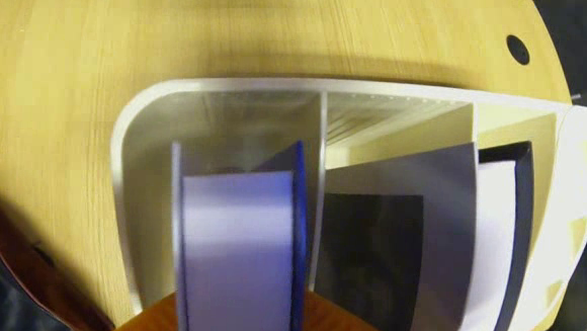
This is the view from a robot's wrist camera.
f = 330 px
The distance from the camera to the book @ (240, 287) is 10 cm.
The distance from the camera to the point at (315, 304) is 13 cm.
The distance from the camera to the point at (92, 178) is 27 cm.
The distance from the camera to the point at (14, 265) is 19 cm.
The distance from the camera to the point at (9, 46) is 25 cm.
